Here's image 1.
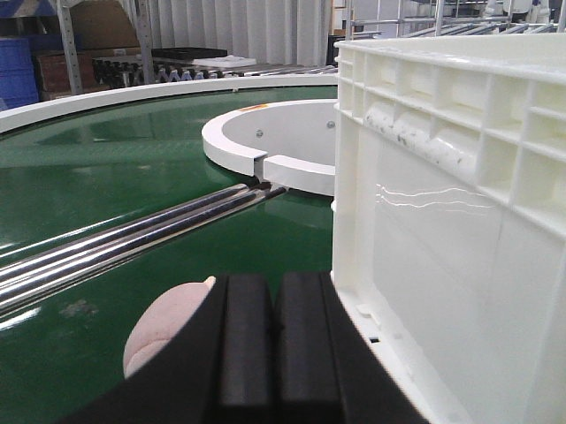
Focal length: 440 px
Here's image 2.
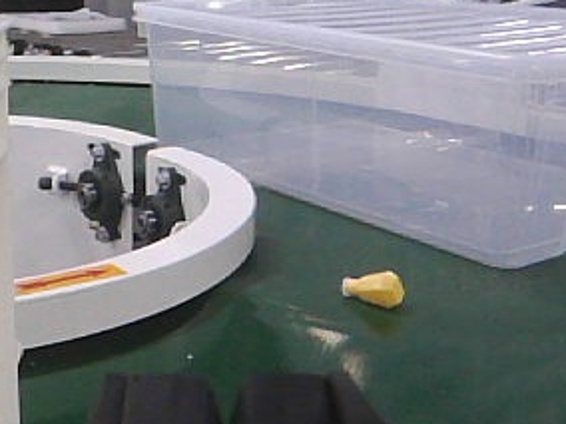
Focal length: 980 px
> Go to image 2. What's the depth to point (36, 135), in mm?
Roughly 1066 mm
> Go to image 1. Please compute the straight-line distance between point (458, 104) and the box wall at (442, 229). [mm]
Roughly 68 mm
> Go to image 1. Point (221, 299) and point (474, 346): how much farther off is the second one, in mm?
Roughly 125 mm
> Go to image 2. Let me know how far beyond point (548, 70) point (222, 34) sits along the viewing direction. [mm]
Roughly 296 mm
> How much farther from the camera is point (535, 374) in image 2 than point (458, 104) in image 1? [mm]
397 mm
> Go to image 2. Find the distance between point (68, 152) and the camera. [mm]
Roughly 1067 mm
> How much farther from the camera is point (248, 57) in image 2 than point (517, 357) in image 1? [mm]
825 mm
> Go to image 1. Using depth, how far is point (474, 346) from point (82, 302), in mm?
Roughly 342 mm
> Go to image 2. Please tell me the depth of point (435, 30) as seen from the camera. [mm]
Roughly 1060 mm
